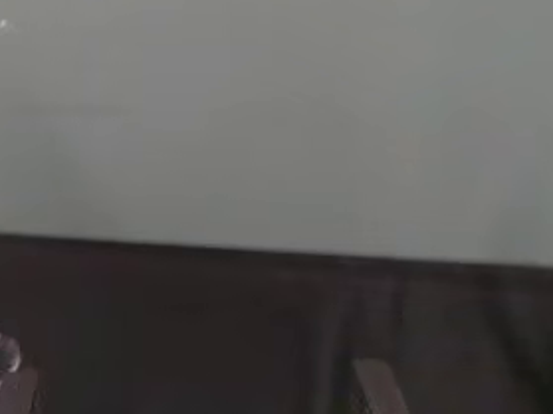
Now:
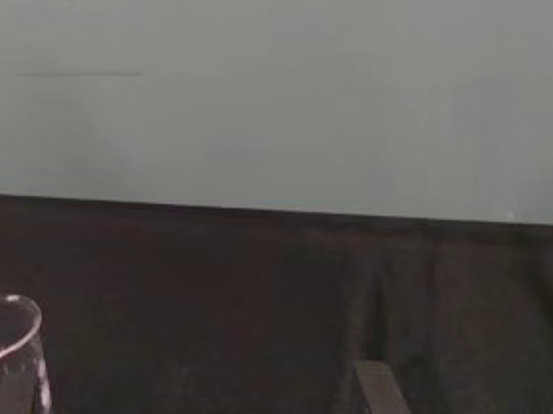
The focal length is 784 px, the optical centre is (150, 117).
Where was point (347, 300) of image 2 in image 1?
[318, 338]
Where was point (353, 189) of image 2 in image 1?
[329, 224]
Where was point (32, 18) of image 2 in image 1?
[15, 55]
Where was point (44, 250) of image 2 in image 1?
[24, 288]
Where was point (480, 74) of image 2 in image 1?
[451, 113]
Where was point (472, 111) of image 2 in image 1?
[443, 149]
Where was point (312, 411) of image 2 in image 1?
out of view
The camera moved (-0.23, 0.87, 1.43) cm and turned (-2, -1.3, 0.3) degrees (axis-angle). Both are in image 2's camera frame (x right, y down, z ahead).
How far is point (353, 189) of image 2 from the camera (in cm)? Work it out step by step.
In image 1: (329, 224)
Lens distortion: small
Corrected for the turn = (329, 224) rotated by (2, 1.3, -0.3) degrees = (348, 196)
Parallax in y = 196 - 189 = 7 px, too small to triangulate
Estimated depth: about 74.1 cm
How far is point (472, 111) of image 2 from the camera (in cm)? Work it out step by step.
In image 1: (443, 149)
Lens distortion: small
Corrected for the turn = (443, 149) rotated by (2, 1.3, -0.3) degrees = (463, 120)
Parallax in x = 463 - 472 = -9 px, too small to triangulate
Estimated depth: about 68.3 cm
